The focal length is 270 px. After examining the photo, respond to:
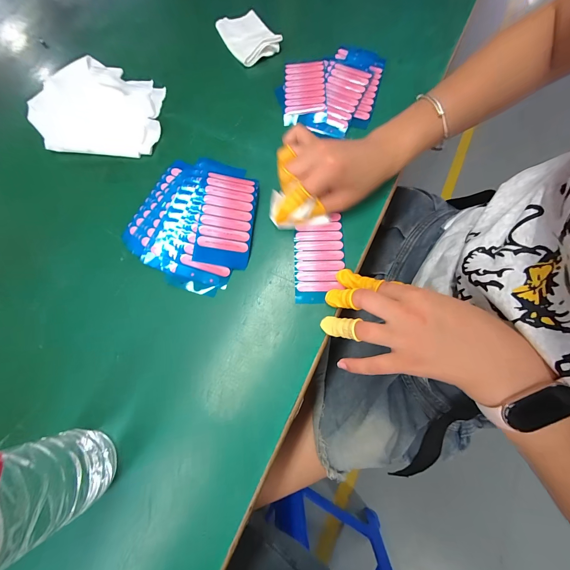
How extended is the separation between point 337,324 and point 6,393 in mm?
330

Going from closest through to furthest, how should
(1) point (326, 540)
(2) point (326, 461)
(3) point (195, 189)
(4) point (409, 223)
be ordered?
(3) point (195, 189), (2) point (326, 461), (4) point (409, 223), (1) point (326, 540)

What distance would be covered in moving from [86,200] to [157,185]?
8.9 centimetres

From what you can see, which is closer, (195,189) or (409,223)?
(195,189)

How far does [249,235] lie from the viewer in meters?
0.289

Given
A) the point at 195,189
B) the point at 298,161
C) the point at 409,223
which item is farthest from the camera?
the point at 409,223

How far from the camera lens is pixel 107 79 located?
357mm

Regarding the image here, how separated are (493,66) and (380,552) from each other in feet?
3.232

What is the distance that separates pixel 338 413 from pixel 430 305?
227mm

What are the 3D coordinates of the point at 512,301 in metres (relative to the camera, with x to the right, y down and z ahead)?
(0.188, 0.014, 0.221)

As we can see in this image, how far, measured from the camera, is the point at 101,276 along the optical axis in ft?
0.957

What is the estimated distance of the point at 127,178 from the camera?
33.0cm

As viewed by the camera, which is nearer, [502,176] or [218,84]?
[218,84]

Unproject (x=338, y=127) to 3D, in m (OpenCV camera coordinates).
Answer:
(0.068, -0.201, 0.342)

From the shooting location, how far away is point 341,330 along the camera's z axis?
0.248m

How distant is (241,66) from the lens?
1.235 ft

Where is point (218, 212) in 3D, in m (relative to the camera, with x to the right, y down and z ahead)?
(-0.071, -0.078, 0.287)

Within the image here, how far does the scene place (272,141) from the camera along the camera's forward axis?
0.341 meters

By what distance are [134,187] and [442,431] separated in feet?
1.678

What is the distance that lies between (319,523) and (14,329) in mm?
920

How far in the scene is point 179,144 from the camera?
339mm

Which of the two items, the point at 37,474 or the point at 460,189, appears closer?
the point at 37,474

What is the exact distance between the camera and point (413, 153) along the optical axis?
28.0cm
